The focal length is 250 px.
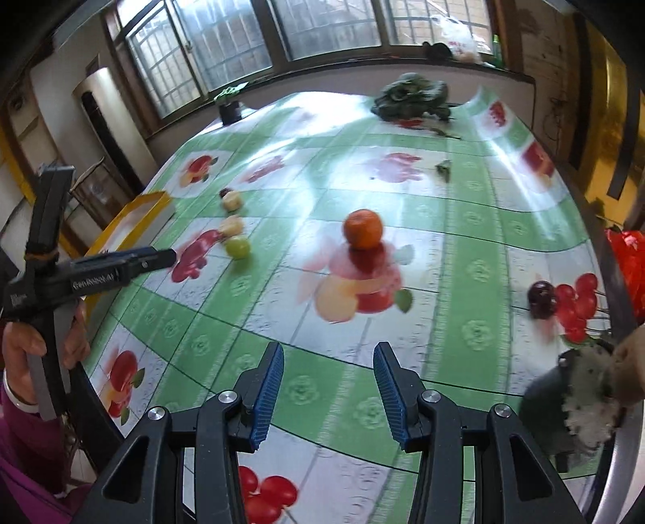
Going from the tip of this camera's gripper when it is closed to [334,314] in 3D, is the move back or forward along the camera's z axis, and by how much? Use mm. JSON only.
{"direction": "forward", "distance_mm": 56}

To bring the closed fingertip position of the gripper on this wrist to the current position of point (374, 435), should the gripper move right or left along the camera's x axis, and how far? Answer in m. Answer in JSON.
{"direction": "right", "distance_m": 0.029}

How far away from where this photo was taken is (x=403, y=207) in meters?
0.241

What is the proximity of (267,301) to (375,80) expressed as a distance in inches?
51.36

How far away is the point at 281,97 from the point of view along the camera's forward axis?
1112 millimetres

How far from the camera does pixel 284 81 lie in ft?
3.374

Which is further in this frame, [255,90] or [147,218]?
[255,90]

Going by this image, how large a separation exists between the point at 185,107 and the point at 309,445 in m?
2.198

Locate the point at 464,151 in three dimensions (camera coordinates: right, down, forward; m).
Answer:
(0.213, -0.205, 0.294)

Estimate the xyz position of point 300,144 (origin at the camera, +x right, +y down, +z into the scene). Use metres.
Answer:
(-0.046, -0.269, 0.414)

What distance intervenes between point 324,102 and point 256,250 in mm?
487

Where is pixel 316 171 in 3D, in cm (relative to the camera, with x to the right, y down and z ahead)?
(-1.1, -16.3, 32.6)

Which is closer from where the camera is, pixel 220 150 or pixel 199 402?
pixel 199 402

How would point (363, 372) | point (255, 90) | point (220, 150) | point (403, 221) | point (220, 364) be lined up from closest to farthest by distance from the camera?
1. point (363, 372)
2. point (220, 364)
3. point (403, 221)
4. point (220, 150)
5. point (255, 90)

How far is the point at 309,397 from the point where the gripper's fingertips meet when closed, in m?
0.044

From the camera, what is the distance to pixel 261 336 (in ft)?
0.616

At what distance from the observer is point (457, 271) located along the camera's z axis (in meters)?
0.181

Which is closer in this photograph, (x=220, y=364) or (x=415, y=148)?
(x=220, y=364)

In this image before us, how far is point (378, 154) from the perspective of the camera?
324 mm

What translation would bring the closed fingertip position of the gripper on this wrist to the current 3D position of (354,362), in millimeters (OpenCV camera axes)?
(19, 14, 30)

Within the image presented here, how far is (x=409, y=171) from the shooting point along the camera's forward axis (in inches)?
11.13

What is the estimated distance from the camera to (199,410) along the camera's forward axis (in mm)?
68

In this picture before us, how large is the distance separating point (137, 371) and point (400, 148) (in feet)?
1.476

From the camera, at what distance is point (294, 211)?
27.7 cm

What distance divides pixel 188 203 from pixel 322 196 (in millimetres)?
270

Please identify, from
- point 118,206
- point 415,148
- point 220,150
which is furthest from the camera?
point 118,206

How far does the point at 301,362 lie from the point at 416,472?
107 mm
